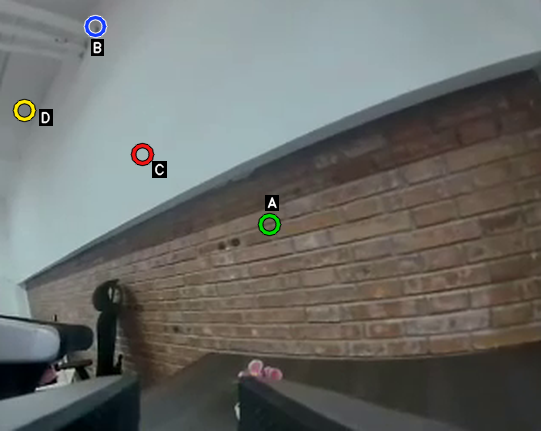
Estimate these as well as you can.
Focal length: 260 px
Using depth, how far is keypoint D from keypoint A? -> 296 centimeters.
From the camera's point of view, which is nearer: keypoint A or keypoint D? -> Keypoint A.
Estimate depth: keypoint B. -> 133 centimeters.
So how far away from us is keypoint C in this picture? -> 105 centimeters.
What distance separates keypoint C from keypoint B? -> 124 centimeters.
